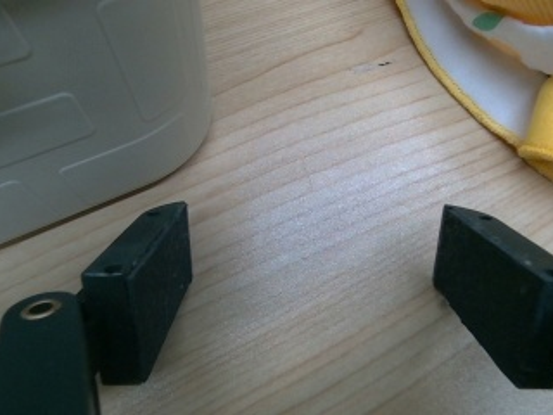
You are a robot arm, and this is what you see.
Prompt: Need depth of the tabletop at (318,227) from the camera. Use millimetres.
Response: Approximately 112 mm

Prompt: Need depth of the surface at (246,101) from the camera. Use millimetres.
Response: Approximately 137 mm

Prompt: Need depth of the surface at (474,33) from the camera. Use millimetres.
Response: Approximately 139 mm

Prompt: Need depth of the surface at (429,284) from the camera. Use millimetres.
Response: Approximately 104 mm

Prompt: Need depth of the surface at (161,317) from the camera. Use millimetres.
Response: Approximately 74 mm

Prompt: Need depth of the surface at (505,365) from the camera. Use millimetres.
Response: Approximately 68 mm

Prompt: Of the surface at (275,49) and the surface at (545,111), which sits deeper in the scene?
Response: The surface at (275,49)

